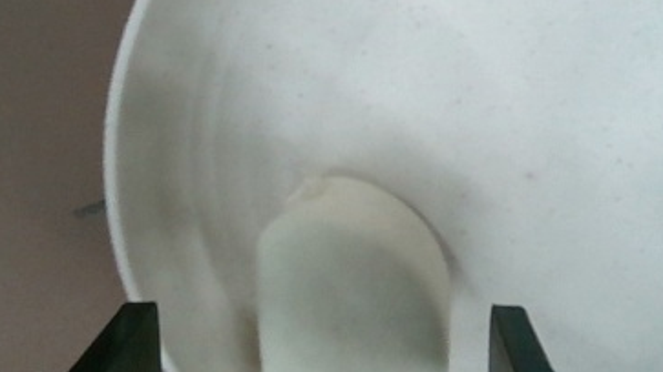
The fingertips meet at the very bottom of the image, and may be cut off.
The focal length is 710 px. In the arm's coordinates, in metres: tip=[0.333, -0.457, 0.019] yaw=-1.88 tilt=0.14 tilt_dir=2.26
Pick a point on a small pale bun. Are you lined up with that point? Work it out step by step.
Small pale bun: at (347, 349)
Where the gripper would land: (322, 358)
Offset right in the picture ≈ 0.006 m
Offset up in the picture ≈ 0.003 m
Picture right, in the arm's axes = (cos(yaw), sin(yaw)) = (cos(-1.88), sin(-1.88)) = (-0.304, -0.953)
Picture up, in the arm's axes = (-sin(yaw), cos(yaw)) = (0.953, -0.304)
Move = offset right × picture right + offset up × picture up = 0.006 × (-0.304, -0.953) + 0.003 × (0.953, -0.304) = (0.001, -0.007) m
Target = tip + move = (0.333, -0.457) + (0.001, -0.007) = (0.334, -0.464) m
Length of the move = √(0.001² + (-0.007)²) = 0.007 m
Lined up (within 0.02 m)? 0.007 < 0.02, so yes
